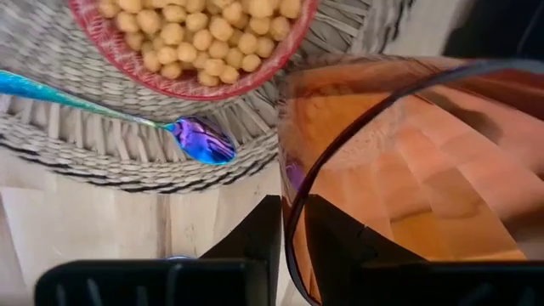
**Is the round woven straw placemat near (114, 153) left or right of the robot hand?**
Left.

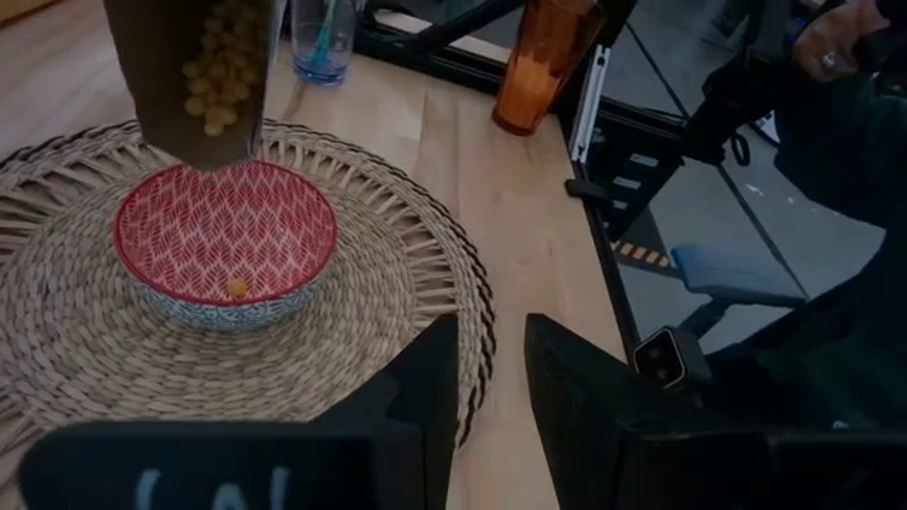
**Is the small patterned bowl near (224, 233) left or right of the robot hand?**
Left.

